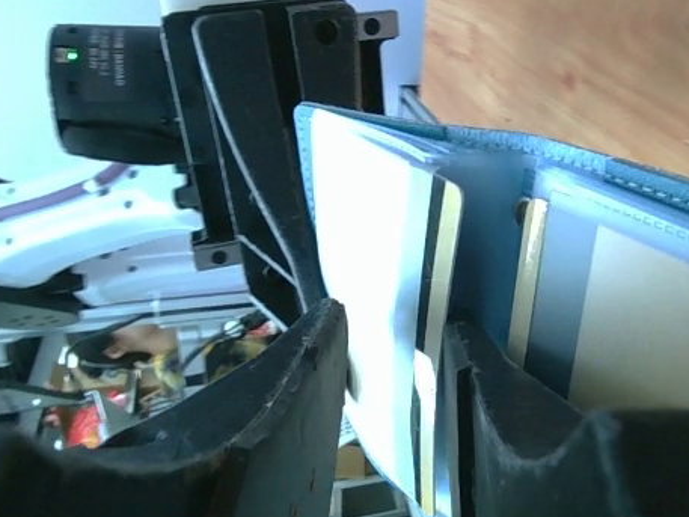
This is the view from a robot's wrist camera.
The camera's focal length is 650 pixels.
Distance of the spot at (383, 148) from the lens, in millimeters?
About 141 millimetres.
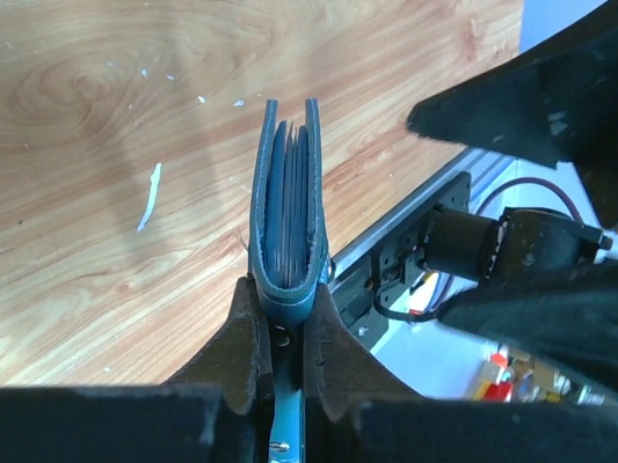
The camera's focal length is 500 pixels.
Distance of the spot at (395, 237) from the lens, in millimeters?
About 447 millimetres.
